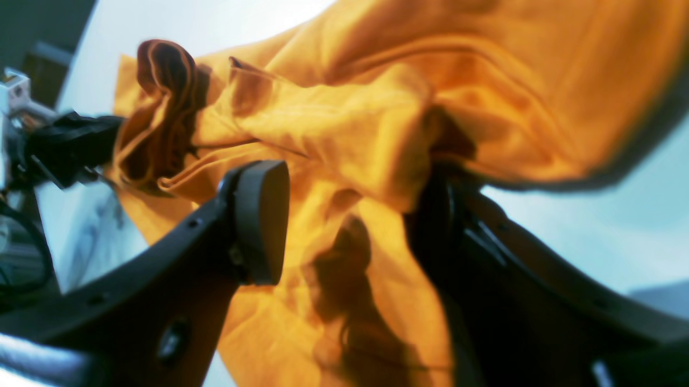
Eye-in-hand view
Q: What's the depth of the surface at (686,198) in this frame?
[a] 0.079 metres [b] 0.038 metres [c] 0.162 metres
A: [a] 0.079 metres
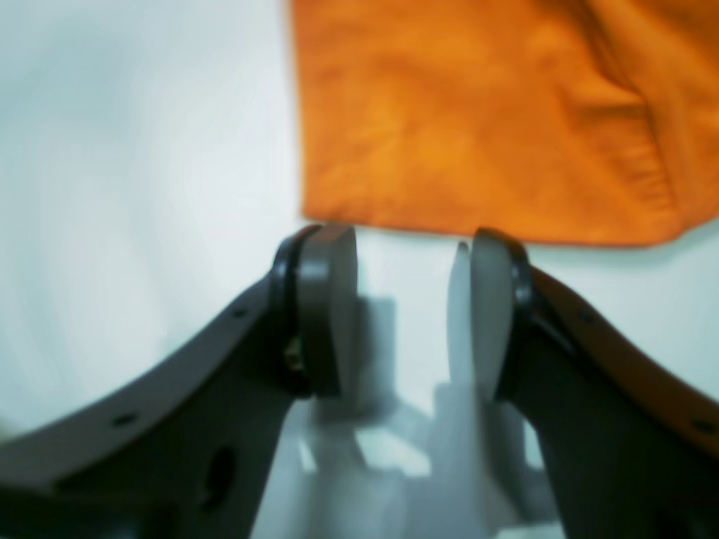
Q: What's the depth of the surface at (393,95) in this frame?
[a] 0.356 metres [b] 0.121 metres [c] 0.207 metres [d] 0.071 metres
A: [b] 0.121 metres
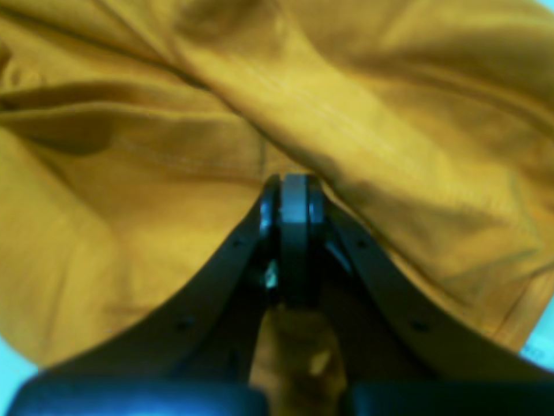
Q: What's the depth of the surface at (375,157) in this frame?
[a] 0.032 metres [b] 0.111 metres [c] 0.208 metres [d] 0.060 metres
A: [b] 0.111 metres
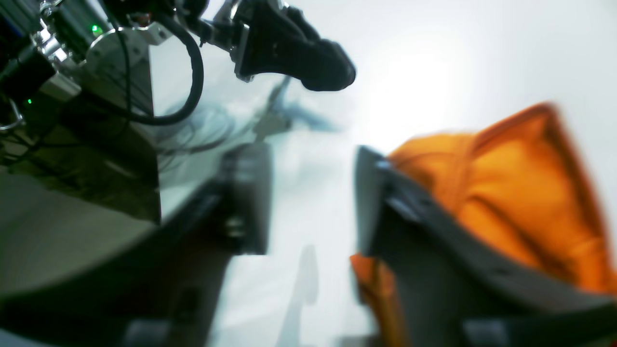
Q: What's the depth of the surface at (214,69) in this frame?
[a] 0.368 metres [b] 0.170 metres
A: [a] 0.368 metres
